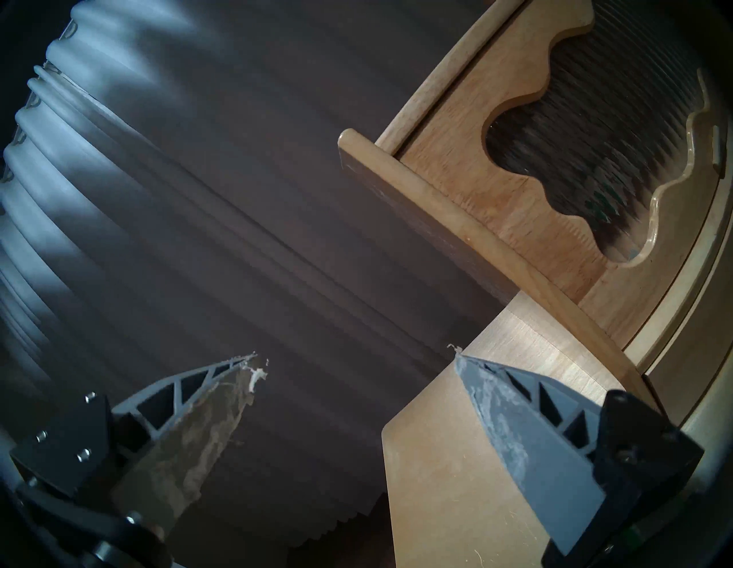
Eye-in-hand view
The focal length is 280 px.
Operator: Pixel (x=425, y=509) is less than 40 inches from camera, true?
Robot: Yes.
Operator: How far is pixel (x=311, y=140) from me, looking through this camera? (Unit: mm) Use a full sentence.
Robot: From the viewpoint of this photo, pixel (x=311, y=140) is 930 millimetres away.
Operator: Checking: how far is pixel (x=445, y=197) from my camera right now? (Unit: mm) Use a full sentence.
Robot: In camera coordinates, pixel (x=445, y=197) has a depth of 158 millimetres.
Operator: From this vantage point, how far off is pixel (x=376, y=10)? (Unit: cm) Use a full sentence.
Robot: The depth of pixel (x=376, y=10) is 79.3 centimetres.
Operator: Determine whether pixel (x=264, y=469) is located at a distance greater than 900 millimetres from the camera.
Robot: Yes.
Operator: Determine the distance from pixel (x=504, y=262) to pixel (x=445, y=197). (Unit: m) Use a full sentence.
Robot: distance from pixel (x=504, y=262) to pixel (x=445, y=197) is roughly 0.050 metres
